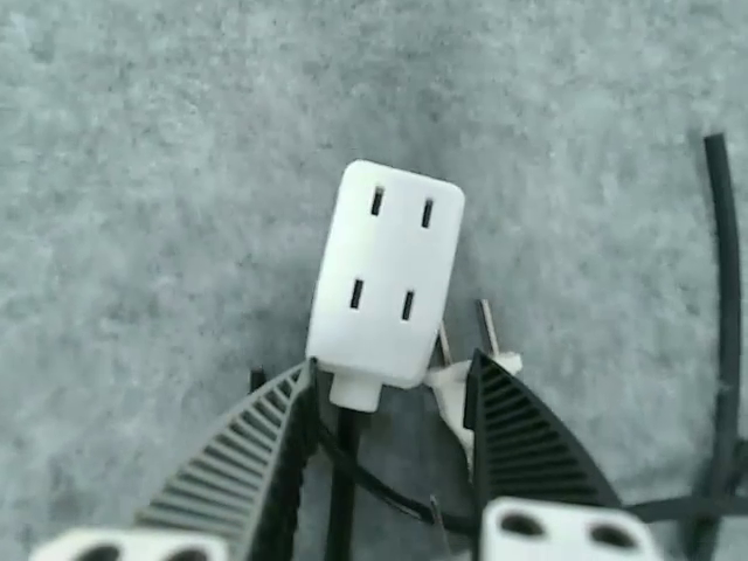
approx. length of the white two-socket outlet block (inches): 2
estimated depth of the white two-socket outlet block (inches): 5
